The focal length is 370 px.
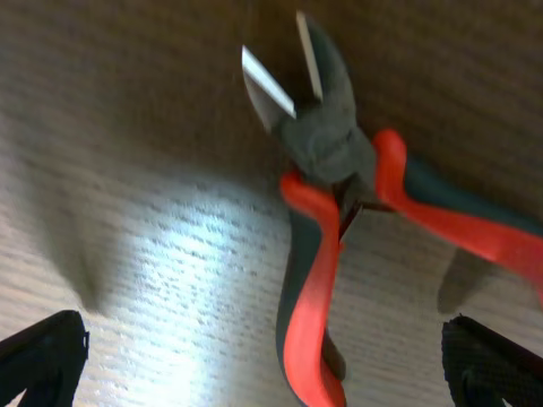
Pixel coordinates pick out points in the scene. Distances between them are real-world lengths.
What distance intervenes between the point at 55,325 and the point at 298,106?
7.3cm

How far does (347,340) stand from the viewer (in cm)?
11.0

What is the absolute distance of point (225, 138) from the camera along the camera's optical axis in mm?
78

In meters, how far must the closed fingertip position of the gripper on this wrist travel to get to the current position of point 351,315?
0.03

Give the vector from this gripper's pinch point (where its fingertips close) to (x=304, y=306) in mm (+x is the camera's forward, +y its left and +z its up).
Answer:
(-3, -11, 8)

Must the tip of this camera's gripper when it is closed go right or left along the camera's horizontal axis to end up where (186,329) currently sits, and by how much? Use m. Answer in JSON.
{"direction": "left", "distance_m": 0.022}

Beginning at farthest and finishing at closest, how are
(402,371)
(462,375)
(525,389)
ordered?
1. (402,371)
2. (462,375)
3. (525,389)

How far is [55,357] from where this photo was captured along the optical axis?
83 mm

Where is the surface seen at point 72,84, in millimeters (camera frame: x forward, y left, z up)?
(72, 39, 24)

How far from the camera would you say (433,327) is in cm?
10.8

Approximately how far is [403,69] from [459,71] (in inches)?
0.44

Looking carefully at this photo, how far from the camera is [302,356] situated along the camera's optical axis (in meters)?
0.10

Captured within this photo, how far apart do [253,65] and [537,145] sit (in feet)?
0.21

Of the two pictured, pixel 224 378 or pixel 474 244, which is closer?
pixel 474 244

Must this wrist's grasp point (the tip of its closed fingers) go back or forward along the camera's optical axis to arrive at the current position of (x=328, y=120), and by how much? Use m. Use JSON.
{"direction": "back", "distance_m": 0.025}

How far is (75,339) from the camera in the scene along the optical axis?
0.09 meters

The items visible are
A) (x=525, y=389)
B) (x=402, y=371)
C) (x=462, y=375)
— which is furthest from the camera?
(x=402, y=371)

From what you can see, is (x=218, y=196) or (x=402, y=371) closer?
(x=218, y=196)

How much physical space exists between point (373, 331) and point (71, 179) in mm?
91

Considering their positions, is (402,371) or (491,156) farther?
(402,371)

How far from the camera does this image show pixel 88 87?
0.237 feet

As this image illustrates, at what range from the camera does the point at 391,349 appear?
0.369 ft

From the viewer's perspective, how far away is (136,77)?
2.81 inches

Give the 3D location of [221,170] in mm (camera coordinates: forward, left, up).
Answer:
(82, 11, 7)

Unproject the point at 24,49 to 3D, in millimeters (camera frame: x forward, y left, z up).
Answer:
(68, 47, 29)

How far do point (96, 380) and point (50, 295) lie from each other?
0.124ft

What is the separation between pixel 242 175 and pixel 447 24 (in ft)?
0.16
